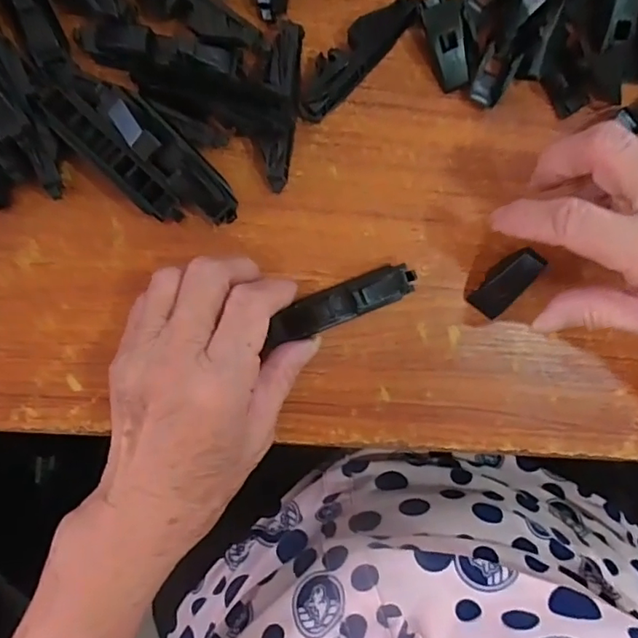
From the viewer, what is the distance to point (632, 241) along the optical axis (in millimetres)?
215

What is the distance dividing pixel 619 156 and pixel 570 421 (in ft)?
0.479

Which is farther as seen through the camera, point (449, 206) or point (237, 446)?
point (449, 206)

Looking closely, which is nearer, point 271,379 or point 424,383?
point 271,379

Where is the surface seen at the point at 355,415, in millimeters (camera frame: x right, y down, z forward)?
(19, 51, 289)

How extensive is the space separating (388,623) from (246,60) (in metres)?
0.280

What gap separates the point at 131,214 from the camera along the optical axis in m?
0.274

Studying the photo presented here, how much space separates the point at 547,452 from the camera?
0.298 metres

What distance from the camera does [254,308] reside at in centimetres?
23.0

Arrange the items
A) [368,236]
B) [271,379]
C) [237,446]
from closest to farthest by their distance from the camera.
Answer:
1. [237,446]
2. [271,379]
3. [368,236]

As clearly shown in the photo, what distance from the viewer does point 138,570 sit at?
22.6 centimetres

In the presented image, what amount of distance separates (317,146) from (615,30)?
159mm

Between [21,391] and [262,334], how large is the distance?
0.134 metres

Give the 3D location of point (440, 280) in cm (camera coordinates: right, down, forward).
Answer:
(6.5, -2.1, 29.1)

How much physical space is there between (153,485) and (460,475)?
0.710 feet

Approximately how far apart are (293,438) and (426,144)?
0.171m

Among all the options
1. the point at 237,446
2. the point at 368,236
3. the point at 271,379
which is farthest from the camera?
the point at 368,236

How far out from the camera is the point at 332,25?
0.923 feet

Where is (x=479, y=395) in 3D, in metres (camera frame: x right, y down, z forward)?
(0.087, 0.041, 0.295)

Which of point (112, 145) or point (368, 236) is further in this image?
point (368, 236)

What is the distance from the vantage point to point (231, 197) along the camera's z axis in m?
0.267

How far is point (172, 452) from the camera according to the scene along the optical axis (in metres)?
0.225

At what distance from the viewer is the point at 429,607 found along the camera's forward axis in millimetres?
256
